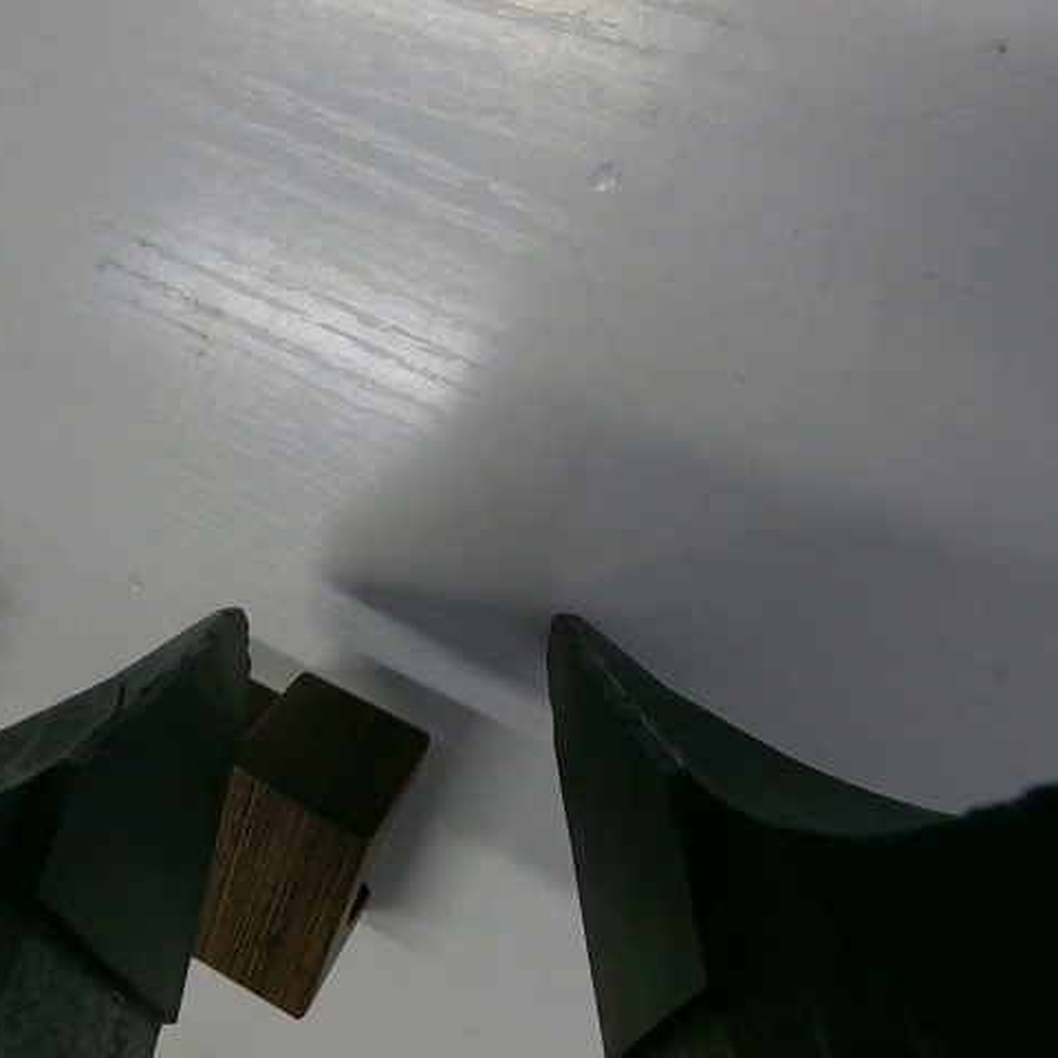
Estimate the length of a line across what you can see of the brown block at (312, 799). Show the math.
Real size ≈ 6.3 cm
Edge pixels: (240, 982), (353, 697)
Apparent size = sqrt((353 - 240)^2 + (982 - 697)^2) = 307 px
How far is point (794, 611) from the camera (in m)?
0.131
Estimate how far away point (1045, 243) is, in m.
0.102
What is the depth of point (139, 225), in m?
0.146
